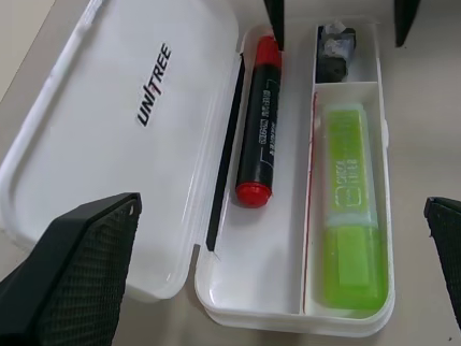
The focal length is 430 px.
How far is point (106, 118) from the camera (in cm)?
17.6
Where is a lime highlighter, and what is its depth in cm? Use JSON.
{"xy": [356, 270], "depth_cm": 18.6}
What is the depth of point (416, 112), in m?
0.256
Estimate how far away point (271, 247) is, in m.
0.220
